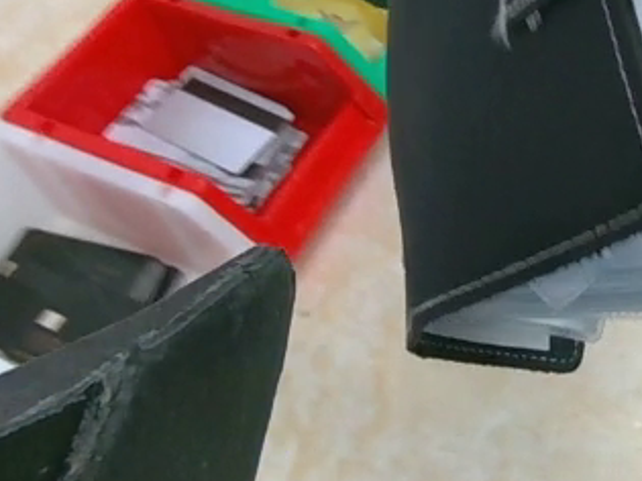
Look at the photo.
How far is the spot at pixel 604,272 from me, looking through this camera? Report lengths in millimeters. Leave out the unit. 173
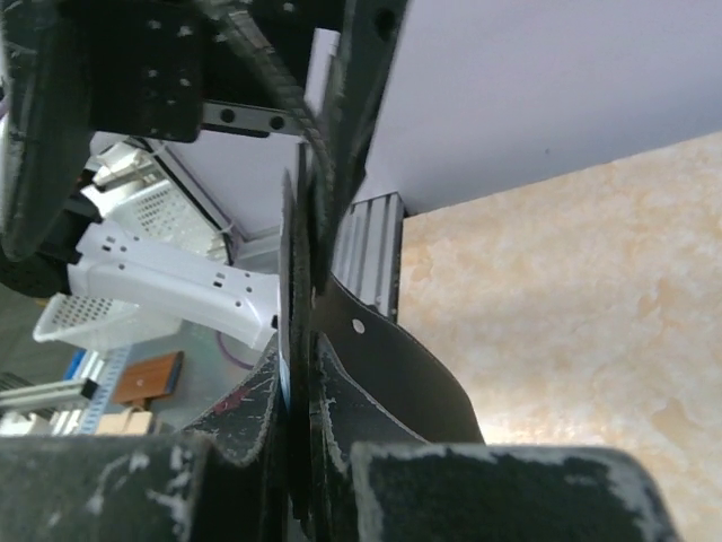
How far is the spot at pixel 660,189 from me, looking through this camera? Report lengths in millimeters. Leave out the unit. 553
